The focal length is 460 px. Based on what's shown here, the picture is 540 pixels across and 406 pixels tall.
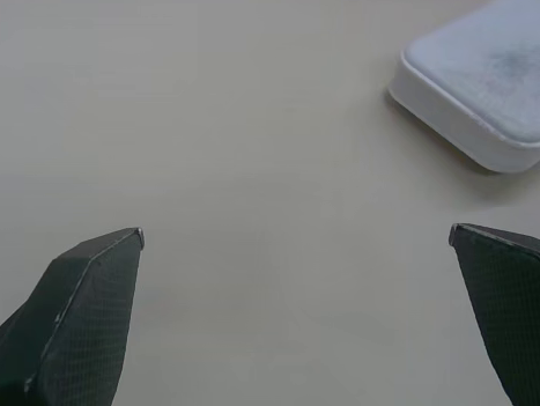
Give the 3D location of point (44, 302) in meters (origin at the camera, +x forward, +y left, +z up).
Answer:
(0.062, 0.032, -0.014)

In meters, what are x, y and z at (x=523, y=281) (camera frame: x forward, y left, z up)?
(0.078, -0.042, -0.013)

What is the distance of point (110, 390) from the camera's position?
0.248 feet

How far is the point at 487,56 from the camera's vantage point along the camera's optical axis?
0.676 feet

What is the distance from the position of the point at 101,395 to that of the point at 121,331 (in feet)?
0.049

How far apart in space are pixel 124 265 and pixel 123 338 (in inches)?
0.54

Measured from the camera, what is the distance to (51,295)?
0.209 feet

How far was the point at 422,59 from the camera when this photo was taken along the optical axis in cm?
20.4

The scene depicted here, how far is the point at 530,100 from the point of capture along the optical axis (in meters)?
0.193

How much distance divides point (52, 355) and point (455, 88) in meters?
0.187

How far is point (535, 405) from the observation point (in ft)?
0.241

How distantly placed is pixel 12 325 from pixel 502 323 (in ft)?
0.264

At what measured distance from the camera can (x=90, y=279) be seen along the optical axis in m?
0.070

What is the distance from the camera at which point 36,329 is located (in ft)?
0.192

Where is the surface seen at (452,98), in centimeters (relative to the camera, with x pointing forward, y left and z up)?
(19.5, -7.7, 4.4)

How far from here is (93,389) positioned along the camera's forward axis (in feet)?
0.221

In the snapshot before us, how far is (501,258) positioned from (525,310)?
1.1cm
